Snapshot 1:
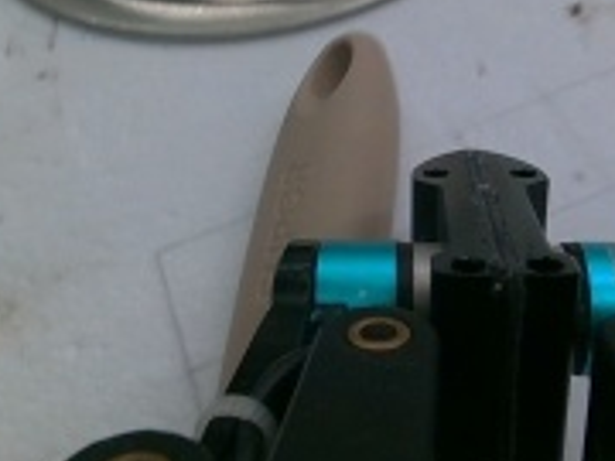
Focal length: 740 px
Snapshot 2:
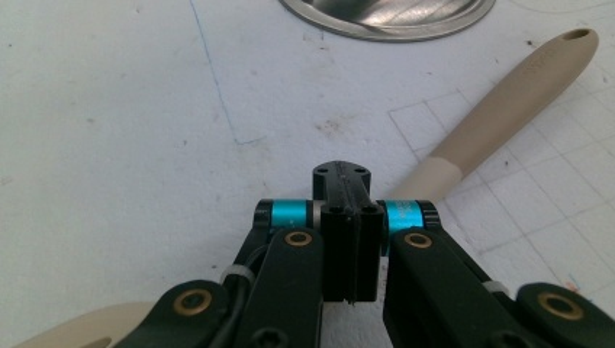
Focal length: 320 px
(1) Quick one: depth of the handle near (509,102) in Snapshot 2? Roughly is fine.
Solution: Around 13 centimeters.
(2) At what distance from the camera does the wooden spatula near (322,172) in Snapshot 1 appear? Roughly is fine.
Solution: Around 10 centimeters.
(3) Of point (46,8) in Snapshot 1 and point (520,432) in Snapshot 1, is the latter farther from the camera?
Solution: No.
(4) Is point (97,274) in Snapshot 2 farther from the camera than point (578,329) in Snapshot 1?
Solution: Yes.
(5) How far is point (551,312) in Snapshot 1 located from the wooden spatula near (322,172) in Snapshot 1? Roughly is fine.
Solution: Around 4 centimeters.
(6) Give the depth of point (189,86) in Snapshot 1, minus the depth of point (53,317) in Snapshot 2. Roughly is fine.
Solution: 5 centimeters.
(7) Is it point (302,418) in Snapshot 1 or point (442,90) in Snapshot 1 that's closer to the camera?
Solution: Point (302,418) in Snapshot 1.
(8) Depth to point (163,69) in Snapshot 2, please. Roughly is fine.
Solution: Around 16 centimeters.
